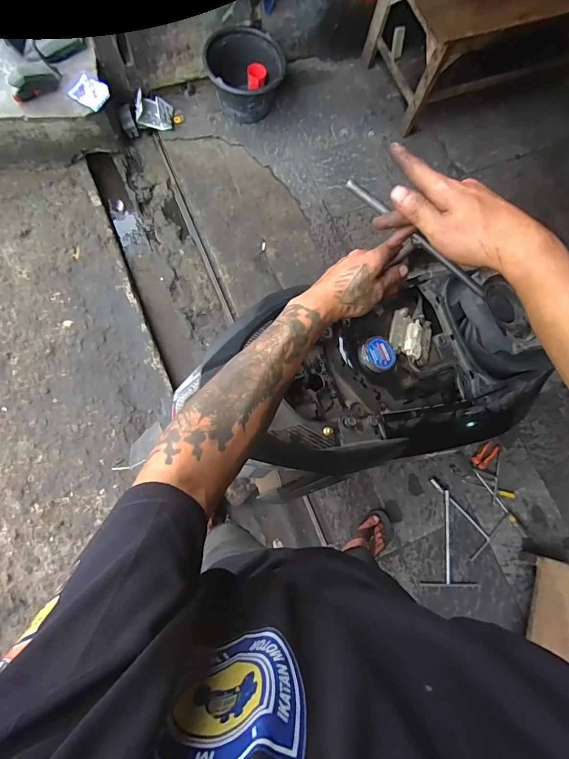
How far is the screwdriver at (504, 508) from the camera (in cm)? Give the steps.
Edge pixels: (481, 472), (523, 538)
Physical size across the line of sight ~ 26.7 cm
Apparent size = sqrt((523 - 481)**2 + (538 - 472)**2) = 78 px
Focal length ~ 380 px
Depth = focal length * physical size / apparent size = 380 * 26.7 / 78 = 130.1 cm
